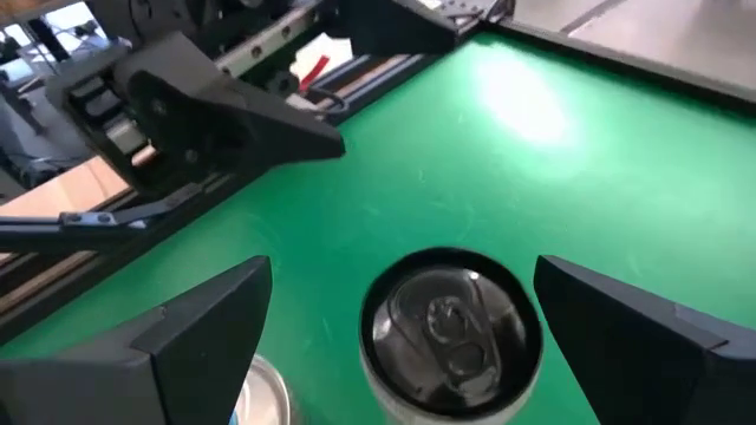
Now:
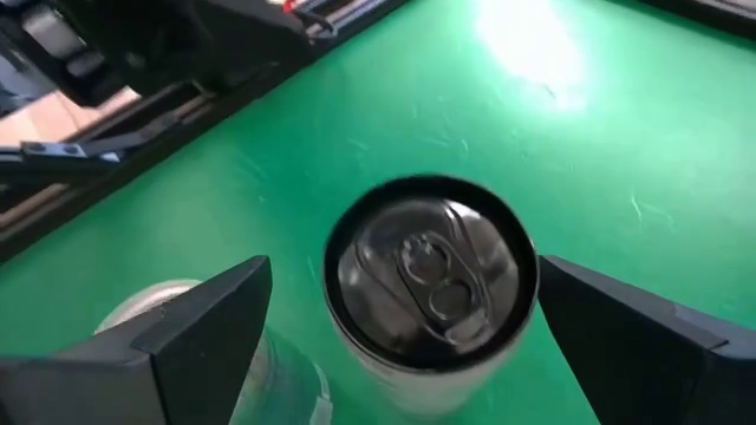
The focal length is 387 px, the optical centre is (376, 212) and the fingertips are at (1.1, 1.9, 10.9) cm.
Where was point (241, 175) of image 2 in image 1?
[259, 239]
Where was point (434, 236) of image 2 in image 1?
[455, 301]
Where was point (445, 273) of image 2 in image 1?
[463, 334]
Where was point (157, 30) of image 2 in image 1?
[210, 131]
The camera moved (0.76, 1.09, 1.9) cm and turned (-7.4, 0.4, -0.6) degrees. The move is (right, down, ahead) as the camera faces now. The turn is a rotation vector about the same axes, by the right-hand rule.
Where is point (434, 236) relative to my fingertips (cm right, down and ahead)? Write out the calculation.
Same point in image 1: (455, 301)
Lens distortion: small
With the camera's turn undone = (455, 301) rotated by (7.4, -0.4, 0.6) degrees = (450, 250)
Disparity in x = 450 - 434 = 16 px
Pixels from centre = 450 - 376 = 74 px
Depth = (focal length * move right - pixels from centre * move ahead) / disparity = (387 * 0.76 - 74 * 1.9) / 16 = (294.12 - 140.6) / 16 = 153.52 / 16 = 9.6 cm
Right of the camera = (x - centre x) * depth / focal length = (434 - 376) * 9.6 / 387 = 1.4 cm
Down from the camera = (y - centre y) * depth / focal length = (236 - 212) * 9.6 / 387 = 0.6 cm
Offset = (right, down, depth) - fingertips = (1.4, 0.6, 9.6) - (1.1, 1.9, 10.9) = (0.3, -1.3, -1.3) cm
Is that point where the fingertips would close? maybe
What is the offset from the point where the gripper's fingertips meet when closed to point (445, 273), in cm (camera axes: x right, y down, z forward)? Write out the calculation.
Same point in image 1: (463, 334)
Lens distortion: too large to triangulate
Estimated depth: about 9.4 cm
Right of the camera = (x - centre x) * depth / focal length = (445 - 376) * 9.4 / 387 = 1.7 cm
Down from the camera = (y - centre y) * depth / focal length = (273 - 212) * 9.4 / 387 = 1.5 cm
Offset = (right, down, depth) - fingertips = (1.7, 1.5, 9.4) - (1.1, 1.9, 10.9) = (0.6, -0.4, -1.5) cm
Is that point where the fingertips would close? yes
